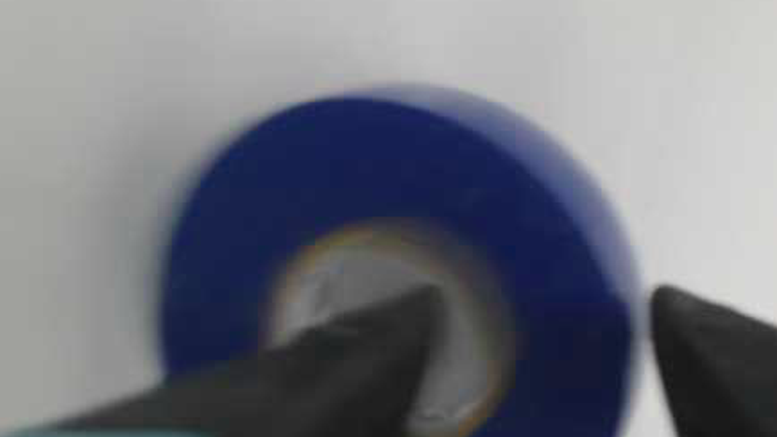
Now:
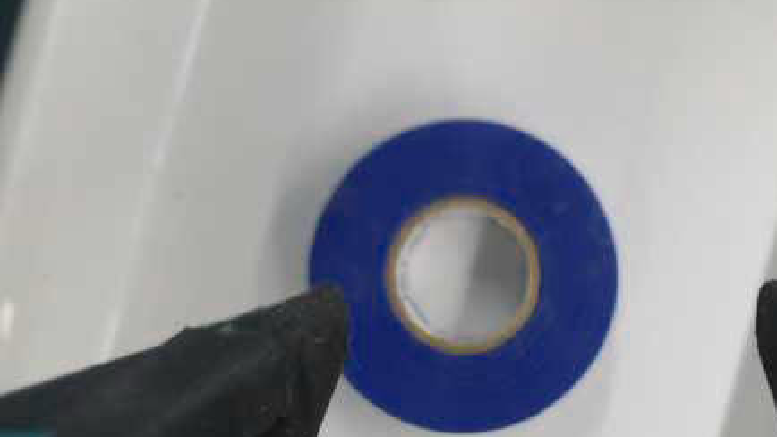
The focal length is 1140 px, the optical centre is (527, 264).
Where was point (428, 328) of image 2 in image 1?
hidden
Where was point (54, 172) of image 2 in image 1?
out of view
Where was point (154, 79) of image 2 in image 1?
out of view
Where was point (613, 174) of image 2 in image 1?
[611, 166]
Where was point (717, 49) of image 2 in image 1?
out of view
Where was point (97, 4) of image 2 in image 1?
out of view
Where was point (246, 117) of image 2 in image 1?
[55, 81]
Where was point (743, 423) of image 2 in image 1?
out of view
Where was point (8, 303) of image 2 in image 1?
out of view
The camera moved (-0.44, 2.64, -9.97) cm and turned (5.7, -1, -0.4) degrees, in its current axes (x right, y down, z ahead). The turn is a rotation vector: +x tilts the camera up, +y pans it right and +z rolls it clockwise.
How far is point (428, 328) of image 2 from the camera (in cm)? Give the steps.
Same point in image 1: hidden, so can't triangulate
Estimated depth ≈ 28.1 cm
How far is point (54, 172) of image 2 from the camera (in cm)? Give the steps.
Same point in image 1: out of view, so can't triangulate
Estimated depth ≈ 27.5 cm
